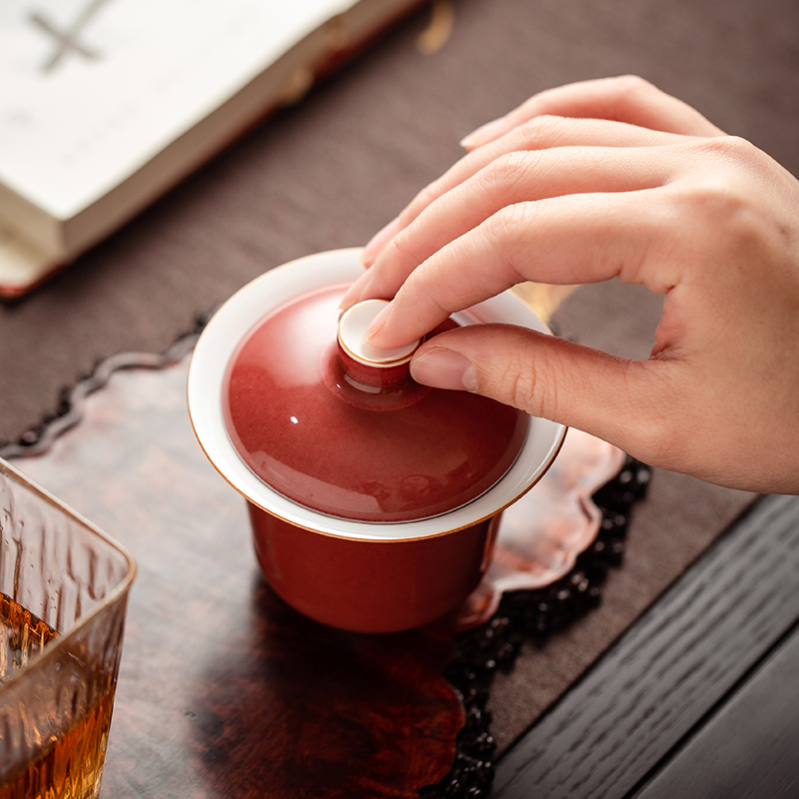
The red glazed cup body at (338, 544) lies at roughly 322 millimetres from the camera.
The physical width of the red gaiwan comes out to 95 millimetres.
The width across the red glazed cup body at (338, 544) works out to 99 millimetres.
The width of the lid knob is 21 millimetres.
